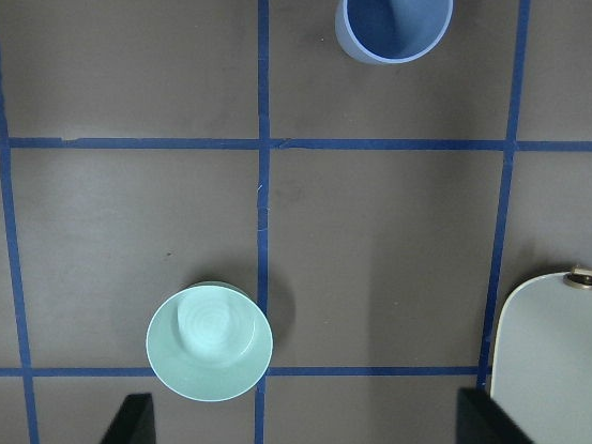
Query: Jaw opening for the mint-green bowl? I need it in inches.
Result: 4.7 in.
Query: At what distance from the camera does the mint-green bowl appear? I need it in inches.
Result: 20.4 in.
